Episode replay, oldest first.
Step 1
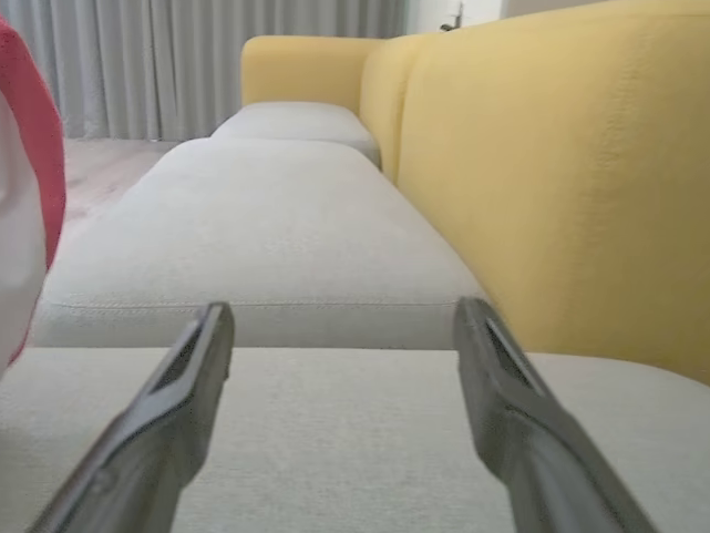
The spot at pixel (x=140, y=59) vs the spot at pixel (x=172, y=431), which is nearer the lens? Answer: The spot at pixel (x=172, y=431)
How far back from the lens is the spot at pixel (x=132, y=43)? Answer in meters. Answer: Roughly 3.42m
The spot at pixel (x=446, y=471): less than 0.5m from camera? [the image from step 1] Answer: Yes
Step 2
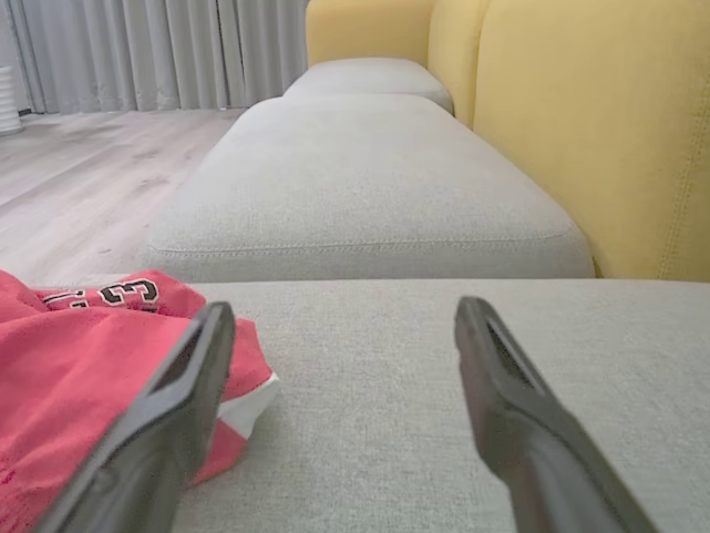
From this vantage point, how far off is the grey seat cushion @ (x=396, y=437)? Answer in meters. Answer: Roughly 0.27m
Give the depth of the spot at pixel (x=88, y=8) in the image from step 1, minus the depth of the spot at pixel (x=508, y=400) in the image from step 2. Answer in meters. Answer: 3.25m
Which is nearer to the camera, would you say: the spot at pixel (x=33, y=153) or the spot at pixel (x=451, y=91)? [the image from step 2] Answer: The spot at pixel (x=451, y=91)
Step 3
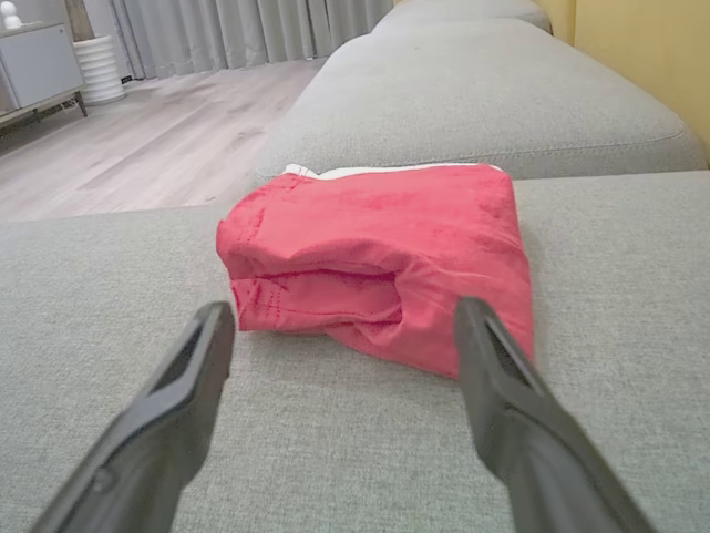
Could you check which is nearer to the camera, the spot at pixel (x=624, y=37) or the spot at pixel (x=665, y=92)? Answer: The spot at pixel (x=665, y=92)
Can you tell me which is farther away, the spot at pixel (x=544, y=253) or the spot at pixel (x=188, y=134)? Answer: The spot at pixel (x=188, y=134)
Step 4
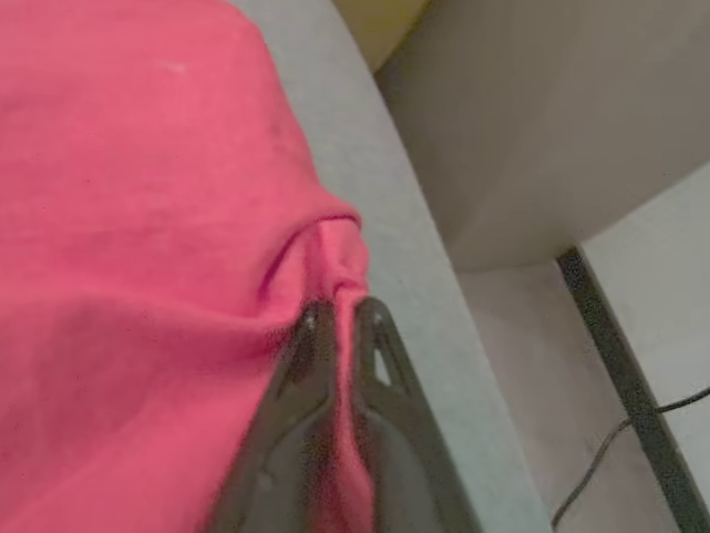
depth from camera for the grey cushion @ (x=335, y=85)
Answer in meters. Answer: Roughly 0.24m
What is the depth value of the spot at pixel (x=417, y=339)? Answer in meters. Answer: Roughly 0.18m
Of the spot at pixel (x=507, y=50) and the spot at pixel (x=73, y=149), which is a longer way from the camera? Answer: The spot at pixel (x=507, y=50)
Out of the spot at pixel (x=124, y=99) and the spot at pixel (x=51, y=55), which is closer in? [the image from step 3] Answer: The spot at pixel (x=51, y=55)
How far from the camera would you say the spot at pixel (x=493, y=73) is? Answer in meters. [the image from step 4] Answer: Roughly 0.50m
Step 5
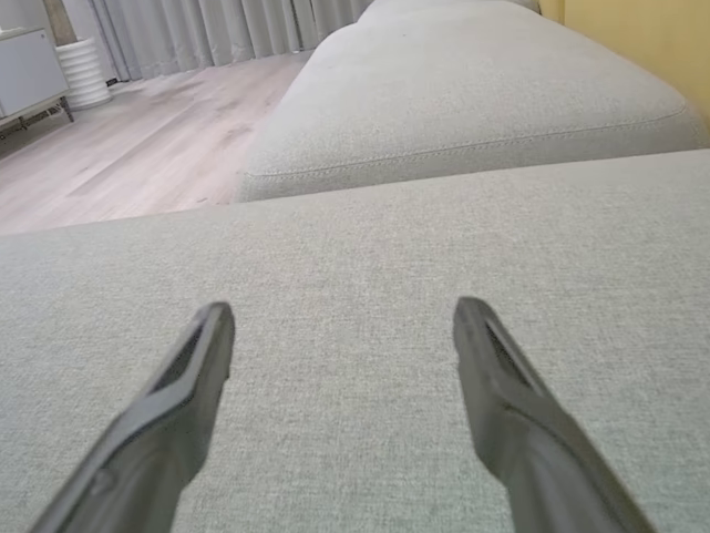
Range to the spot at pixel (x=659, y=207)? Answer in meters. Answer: Roughly 0.33m
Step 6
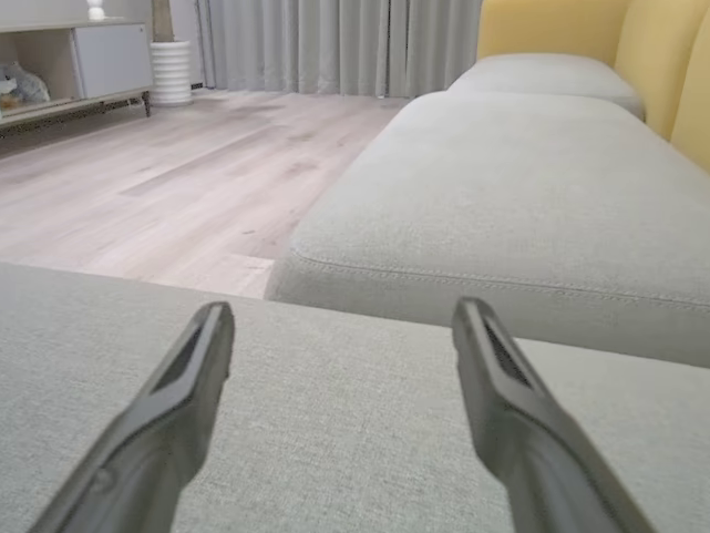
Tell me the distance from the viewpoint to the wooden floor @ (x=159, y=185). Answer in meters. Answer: Roughly 1.89m
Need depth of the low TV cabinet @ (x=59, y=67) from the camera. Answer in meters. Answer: Roughly 2.52m
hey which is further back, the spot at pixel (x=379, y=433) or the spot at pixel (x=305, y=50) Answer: The spot at pixel (x=305, y=50)
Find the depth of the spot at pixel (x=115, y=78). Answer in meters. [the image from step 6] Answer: Roughly 2.72m
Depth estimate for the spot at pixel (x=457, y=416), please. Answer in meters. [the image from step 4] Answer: Roughly 0.17m
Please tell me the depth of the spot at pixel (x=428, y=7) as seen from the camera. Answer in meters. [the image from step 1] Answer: Roughly 2.78m
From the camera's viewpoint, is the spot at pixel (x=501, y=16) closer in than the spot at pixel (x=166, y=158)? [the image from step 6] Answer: No
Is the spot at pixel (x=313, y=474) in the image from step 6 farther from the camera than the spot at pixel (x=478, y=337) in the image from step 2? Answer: Yes
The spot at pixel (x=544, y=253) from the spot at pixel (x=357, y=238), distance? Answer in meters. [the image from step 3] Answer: Roughly 0.14m
